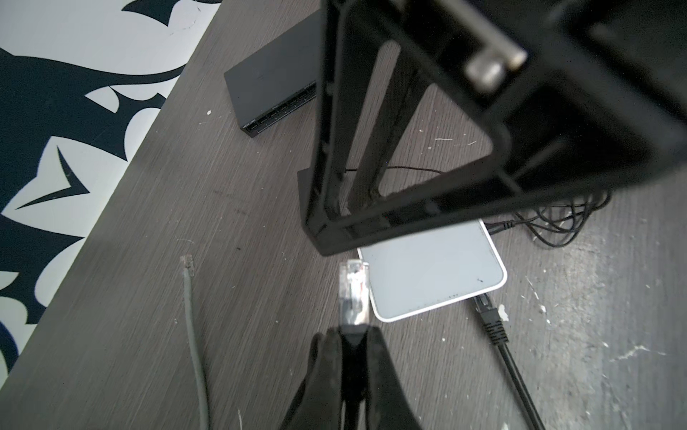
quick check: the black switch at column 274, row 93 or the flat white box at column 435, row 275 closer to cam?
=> the flat white box
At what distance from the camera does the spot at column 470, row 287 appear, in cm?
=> 18.0 cm
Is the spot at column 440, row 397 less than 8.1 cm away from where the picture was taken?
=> no
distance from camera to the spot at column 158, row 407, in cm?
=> 23.9 cm
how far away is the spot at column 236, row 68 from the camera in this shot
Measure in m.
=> 0.329 m
